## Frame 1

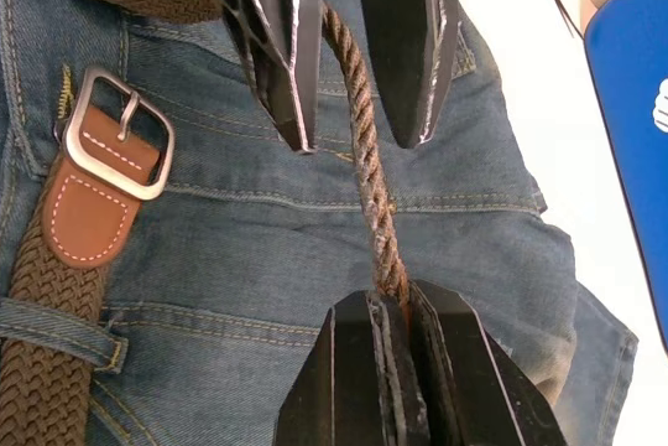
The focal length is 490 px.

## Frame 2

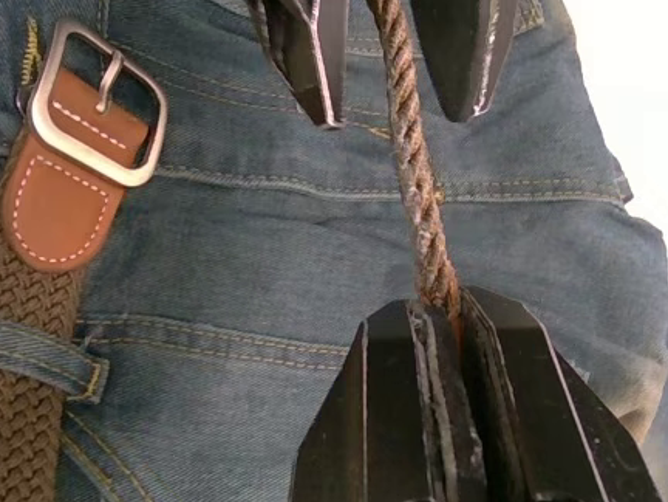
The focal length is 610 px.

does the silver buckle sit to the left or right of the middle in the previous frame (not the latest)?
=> left
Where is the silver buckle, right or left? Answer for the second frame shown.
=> left
